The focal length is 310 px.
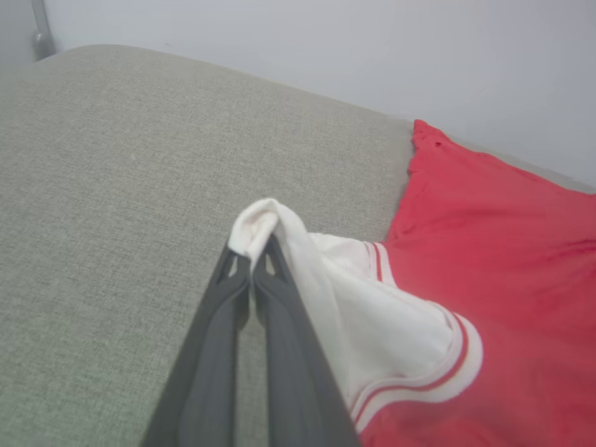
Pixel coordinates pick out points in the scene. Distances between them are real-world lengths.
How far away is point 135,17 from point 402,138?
0.57 metres

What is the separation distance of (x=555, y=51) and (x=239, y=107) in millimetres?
562

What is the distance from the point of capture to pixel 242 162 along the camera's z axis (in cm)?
25.2

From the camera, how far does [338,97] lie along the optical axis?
61.5 centimetres

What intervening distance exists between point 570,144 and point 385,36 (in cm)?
43.3

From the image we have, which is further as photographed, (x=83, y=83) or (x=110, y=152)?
(x=83, y=83)

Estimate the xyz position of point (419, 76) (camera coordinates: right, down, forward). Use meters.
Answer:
(0.224, -0.273, 0.574)

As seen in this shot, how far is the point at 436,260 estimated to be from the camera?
0.23 m

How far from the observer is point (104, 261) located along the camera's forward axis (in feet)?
0.54

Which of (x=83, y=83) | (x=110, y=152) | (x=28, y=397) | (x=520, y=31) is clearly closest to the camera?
(x=28, y=397)

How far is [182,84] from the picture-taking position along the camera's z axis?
32.6 cm

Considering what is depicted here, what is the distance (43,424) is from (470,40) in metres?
0.70

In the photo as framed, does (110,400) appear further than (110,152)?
No

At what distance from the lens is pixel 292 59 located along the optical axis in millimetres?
575

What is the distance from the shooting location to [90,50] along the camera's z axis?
1.163 feet

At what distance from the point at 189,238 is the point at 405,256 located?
15.2 cm

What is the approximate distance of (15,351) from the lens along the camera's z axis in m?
0.13

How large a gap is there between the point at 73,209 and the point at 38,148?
77 millimetres

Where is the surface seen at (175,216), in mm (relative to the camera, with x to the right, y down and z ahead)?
(-83, -5, 197)

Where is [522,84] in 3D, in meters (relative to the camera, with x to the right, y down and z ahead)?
(0.404, -0.252, 0.565)

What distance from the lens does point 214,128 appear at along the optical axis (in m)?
0.28

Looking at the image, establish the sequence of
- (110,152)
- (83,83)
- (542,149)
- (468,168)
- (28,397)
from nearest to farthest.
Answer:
(28,397)
(110,152)
(83,83)
(468,168)
(542,149)
